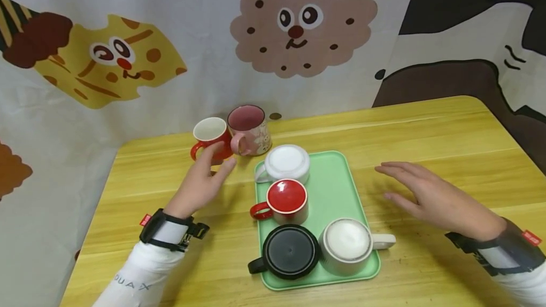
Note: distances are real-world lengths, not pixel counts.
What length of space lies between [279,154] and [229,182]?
0.157 meters

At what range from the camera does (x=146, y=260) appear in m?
0.369

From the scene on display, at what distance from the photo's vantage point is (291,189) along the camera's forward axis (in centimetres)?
45.4

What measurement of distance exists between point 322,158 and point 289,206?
193 millimetres

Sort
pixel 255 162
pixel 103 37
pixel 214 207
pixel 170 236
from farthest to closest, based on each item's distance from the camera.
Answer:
pixel 255 162 → pixel 214 207 → pixel 103 37 → pixel 170 236

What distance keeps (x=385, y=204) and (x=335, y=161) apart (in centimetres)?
14.8

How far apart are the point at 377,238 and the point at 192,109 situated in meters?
0.526

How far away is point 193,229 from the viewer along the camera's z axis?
42.9cm

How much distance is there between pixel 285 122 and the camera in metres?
0.695

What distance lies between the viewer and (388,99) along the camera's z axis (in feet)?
2.188

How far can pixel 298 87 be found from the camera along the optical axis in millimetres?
593

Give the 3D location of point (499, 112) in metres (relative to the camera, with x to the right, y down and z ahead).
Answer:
(0.562, -0.113, 0.595)

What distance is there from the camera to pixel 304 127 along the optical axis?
681 mm

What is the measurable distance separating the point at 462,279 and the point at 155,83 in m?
0.725

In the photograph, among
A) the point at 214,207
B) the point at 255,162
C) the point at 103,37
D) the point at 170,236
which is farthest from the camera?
the point at 255,162

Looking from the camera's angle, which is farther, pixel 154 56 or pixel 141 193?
pixel 141 193

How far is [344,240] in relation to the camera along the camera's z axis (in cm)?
37.8

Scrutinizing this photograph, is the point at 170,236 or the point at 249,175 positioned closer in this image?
the point at 170,236

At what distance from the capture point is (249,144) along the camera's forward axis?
0.591 m

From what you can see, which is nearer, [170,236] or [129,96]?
[170,236]

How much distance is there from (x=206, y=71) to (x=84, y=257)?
0.498 m

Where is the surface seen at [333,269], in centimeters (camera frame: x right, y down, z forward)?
(11.1, 23.4, 45.1)

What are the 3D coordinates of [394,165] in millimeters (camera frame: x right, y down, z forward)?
(206, 24, 417)
